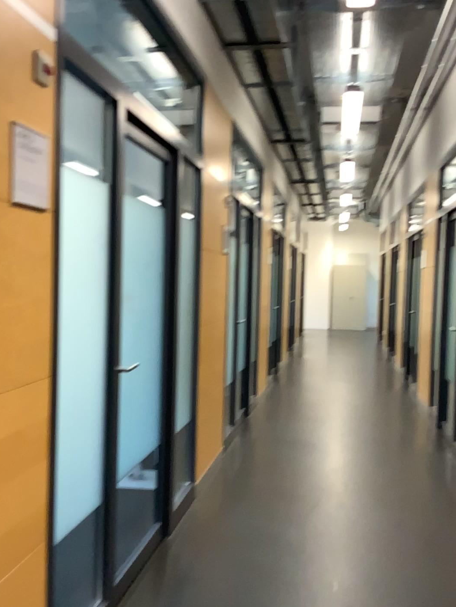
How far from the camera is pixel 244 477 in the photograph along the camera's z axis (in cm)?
474

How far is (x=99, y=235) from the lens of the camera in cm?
248

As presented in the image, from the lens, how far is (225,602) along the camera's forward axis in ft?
9.61

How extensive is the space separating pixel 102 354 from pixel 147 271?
0.90 meters

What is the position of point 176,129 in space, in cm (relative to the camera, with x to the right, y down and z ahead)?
(-30, -103, 404)

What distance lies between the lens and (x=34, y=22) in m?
1.90

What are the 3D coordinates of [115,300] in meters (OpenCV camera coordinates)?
(-0.44, -0.01, 2.69)

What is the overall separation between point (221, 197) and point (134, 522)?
232 cm

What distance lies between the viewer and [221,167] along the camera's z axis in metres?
4.94

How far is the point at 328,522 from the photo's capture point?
3.90 metres

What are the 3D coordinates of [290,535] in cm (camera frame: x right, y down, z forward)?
(33, 126, 371)

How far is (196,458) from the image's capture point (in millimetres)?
4473

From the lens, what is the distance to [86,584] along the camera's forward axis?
10.1 ft

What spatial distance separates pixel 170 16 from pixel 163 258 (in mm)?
1252

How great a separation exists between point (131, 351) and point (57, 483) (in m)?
0.99

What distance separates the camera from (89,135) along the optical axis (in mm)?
2441
